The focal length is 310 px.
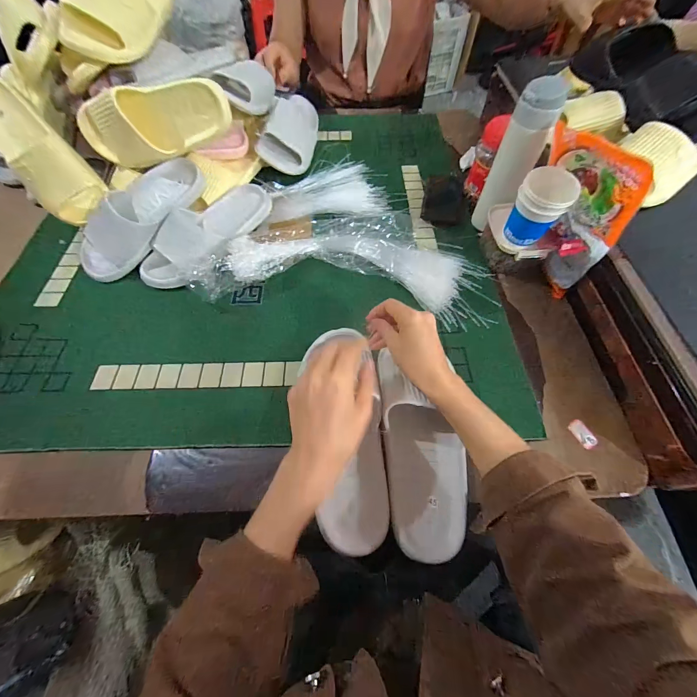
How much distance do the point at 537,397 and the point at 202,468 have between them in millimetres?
464

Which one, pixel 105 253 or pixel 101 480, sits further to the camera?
pixel 105 253

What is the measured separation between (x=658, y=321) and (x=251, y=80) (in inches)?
32.24

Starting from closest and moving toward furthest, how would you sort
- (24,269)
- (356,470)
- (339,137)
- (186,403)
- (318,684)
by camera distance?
(318,684) < (356,470) < (186,403) < (24,269) < (339,137)

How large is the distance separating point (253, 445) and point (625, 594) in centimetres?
37.9

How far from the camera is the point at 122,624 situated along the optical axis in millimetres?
386

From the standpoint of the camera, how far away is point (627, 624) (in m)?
0.211

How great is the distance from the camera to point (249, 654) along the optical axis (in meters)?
0.252

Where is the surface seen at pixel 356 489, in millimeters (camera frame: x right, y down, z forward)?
(9, 167, 363)

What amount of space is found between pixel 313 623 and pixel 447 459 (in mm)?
284

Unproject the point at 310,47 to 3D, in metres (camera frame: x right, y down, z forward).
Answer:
(-0.108, -0.847, 0.864)

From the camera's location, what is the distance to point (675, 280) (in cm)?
105.8

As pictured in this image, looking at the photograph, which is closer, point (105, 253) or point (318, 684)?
point (318, 684)

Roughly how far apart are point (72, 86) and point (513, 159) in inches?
29.61

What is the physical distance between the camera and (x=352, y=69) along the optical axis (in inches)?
33.60

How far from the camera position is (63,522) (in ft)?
1.613

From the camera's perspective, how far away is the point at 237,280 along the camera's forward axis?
0.502 meters

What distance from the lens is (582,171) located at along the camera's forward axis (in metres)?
0.443

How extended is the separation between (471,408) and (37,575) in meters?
0.711

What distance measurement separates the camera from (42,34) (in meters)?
0.506

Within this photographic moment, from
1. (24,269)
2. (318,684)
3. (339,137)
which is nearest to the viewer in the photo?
(318,684)

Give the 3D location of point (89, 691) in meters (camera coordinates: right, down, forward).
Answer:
(-0.303, 0.400, 0.358)

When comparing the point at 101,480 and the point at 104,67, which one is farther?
the point at 104,67
